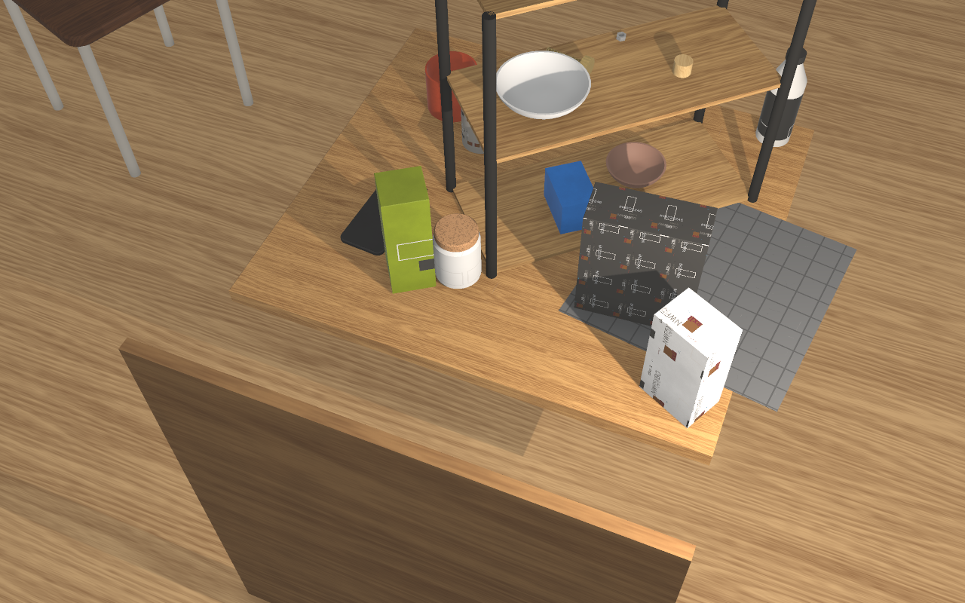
Farther one, the box @ <688, 356> or pixel <745, 101>? Return JSON. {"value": "pixel <745, 101>"}
Does the bowl @ <543, 84> sit beyond the 80 cm mark from the camera? Return JSON. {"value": true}
camera to the cylinder @ <682, 65> distance pls
(Unit: cm) Return JSON. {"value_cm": 142}
What is the distance between the box @ <688, 356> and the bowl @ <543, 84>, measured point to point, in cm? Return JSON. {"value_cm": 44}
Is it more than 100 cm from the camera to pixel <519, 172>? Return JSON. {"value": true}
Distance of pixel <264, 142> from the lens, in cm? Return JSON. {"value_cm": 276}
Quick check: how far is pixel <519, 172> from the cylinder @ <682, 65>, in cm? Return JSON. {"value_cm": 34}
